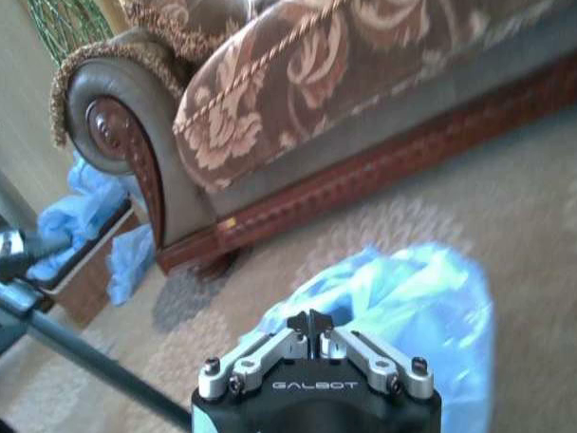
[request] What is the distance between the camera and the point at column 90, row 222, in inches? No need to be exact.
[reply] 51 in
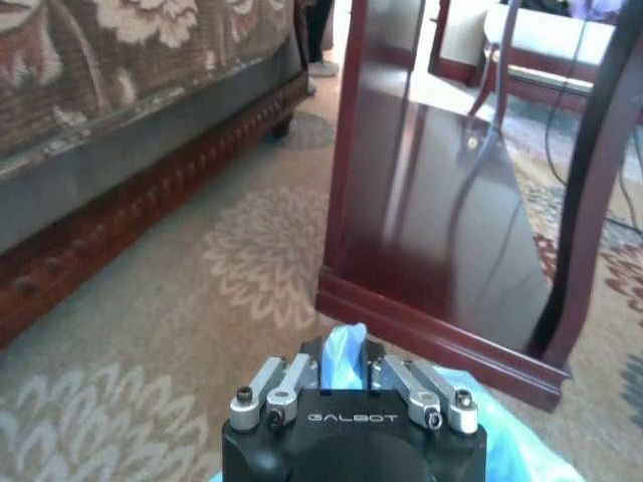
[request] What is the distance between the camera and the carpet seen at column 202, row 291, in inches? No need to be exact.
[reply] 26 in
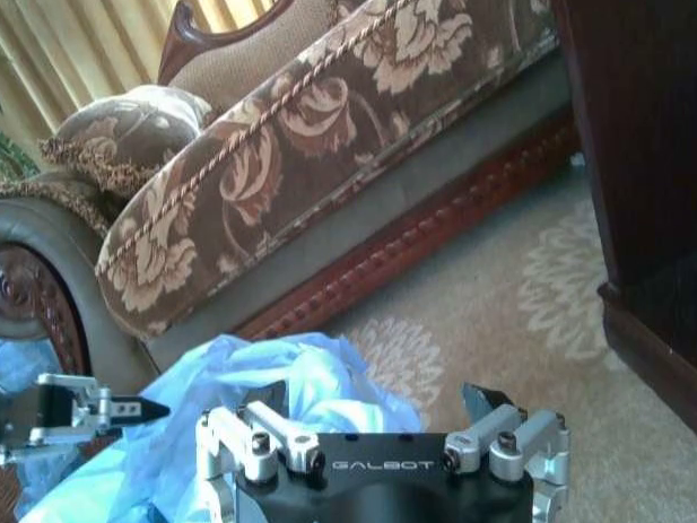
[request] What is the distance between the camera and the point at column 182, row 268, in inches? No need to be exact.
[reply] 29 in
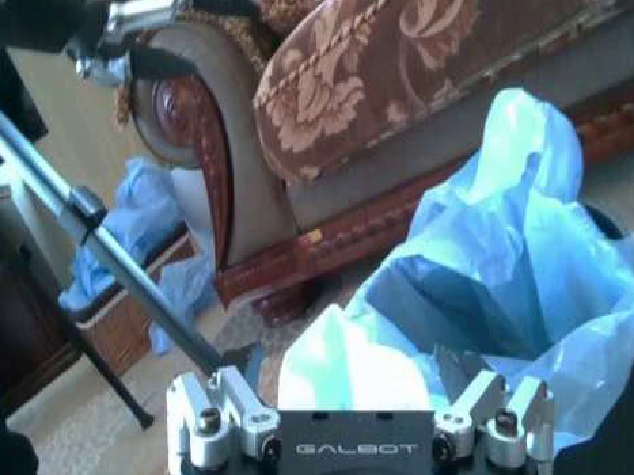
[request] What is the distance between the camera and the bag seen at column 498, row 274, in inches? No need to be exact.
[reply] 15 in
